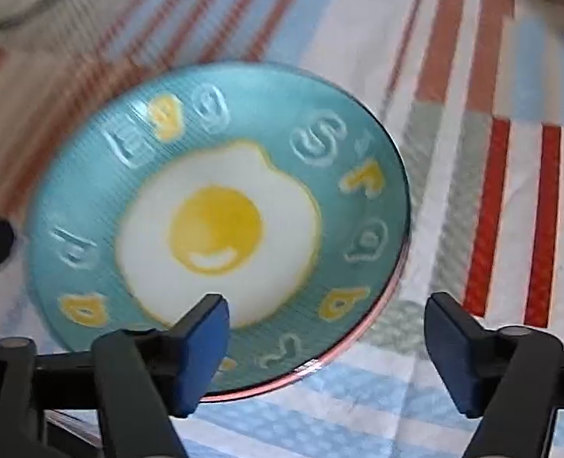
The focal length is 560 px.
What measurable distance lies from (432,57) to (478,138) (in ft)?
0.27

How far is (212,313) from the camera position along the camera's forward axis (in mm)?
124

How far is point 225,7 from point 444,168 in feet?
0.78

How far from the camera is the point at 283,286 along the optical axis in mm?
277

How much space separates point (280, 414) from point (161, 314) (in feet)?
0.25

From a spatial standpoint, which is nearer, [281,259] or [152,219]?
[281,259]

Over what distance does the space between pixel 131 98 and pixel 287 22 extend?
158 mm

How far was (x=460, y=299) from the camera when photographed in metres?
0.29

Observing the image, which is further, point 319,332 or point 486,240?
point 486,240

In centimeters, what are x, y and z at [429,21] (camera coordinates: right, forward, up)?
(11.3, 41.0, 16.0)

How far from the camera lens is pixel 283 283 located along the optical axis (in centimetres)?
27.8

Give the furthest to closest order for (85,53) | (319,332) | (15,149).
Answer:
(85,53) > (15,149) > (319,332)

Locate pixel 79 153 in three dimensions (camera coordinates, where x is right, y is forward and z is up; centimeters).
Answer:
(-11.9, 31.8, 4.2)

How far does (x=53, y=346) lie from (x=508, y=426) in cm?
28.5

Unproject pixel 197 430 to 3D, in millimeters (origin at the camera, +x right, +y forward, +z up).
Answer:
(-42, 267, -99)

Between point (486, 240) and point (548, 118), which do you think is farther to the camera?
point (548, 118)

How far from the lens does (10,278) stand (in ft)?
1.07

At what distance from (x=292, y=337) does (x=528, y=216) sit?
0.517 ft

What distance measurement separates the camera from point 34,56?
44.8 centimetres

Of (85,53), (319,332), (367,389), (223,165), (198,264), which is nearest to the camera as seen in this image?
(319,332)

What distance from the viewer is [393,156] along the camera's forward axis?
0.28m

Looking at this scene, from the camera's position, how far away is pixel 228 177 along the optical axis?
1.043ft

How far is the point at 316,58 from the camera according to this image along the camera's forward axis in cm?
39.8
